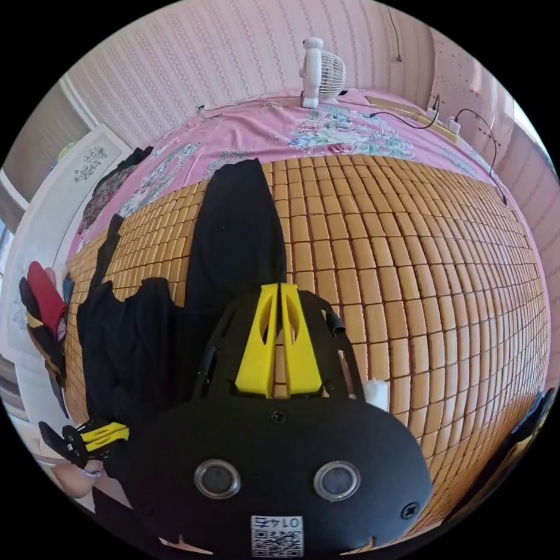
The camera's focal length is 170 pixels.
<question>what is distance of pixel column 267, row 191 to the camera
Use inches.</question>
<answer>9.6 in</answer>
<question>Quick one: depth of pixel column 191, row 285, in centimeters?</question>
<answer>19.9 cm</answer>
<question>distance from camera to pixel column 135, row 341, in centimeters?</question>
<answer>17.1 cm</answer>
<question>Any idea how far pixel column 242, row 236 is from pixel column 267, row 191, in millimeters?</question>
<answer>92 mm</answer>
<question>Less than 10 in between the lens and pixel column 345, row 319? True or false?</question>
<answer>true</answer>
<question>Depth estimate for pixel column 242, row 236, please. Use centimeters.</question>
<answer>21.4 cm</answer>
